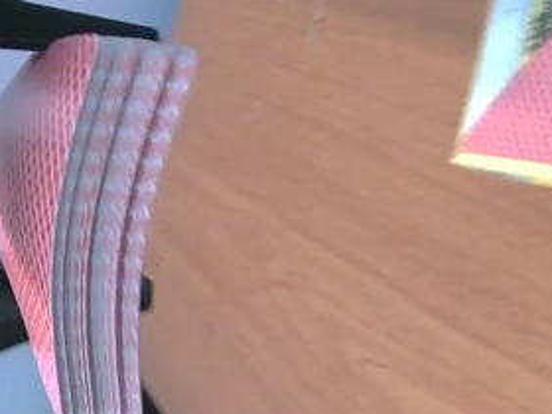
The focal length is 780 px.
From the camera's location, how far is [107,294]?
0.119 meters

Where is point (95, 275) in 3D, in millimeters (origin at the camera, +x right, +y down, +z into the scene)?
(-28, 11, 118)

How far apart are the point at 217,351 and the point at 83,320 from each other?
312 millimetres

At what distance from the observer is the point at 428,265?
30.1cm

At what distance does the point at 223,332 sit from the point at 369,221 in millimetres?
129

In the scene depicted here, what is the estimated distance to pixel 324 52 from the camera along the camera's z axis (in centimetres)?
38.0

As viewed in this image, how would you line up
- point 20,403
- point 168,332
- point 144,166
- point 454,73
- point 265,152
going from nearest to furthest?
point 144,166 < point 454,73 < point 265,152 < point 168,332 < point 20,403

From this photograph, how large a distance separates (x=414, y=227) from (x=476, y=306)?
46 millimetres

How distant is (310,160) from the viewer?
14.83 inches

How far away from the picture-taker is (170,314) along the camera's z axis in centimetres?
48.0

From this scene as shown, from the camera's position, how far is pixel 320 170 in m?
0.368

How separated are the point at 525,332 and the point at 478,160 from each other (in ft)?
0.194

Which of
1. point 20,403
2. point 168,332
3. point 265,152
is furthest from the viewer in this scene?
point 20,403

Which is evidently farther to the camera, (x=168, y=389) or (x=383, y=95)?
(x=168, y=389)

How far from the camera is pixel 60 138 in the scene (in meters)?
0.120

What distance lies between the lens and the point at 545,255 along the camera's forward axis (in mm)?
257

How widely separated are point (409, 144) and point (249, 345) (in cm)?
14.2

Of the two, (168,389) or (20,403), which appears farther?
(20,403)

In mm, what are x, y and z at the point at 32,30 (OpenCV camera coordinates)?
(-51, -37, 166)

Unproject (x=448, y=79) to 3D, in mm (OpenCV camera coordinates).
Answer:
(66, -48, 308)

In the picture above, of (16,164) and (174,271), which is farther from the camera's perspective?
(174,271)

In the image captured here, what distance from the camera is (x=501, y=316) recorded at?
26.8cm

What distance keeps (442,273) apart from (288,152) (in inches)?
4.90
